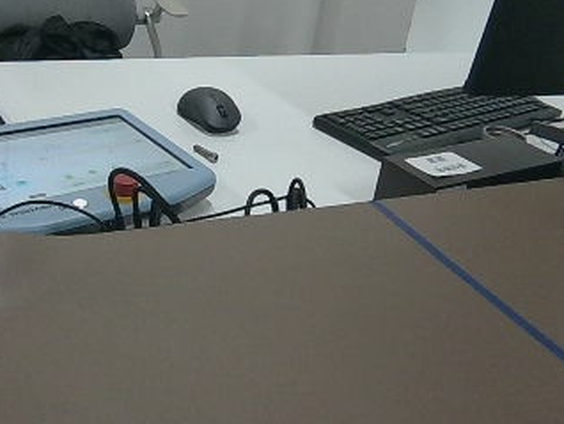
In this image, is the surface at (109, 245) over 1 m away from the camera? no
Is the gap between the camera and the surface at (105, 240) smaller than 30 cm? no
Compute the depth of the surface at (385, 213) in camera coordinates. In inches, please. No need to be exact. 28
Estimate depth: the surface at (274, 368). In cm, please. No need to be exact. 51
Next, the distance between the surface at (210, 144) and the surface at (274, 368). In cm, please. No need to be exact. 57
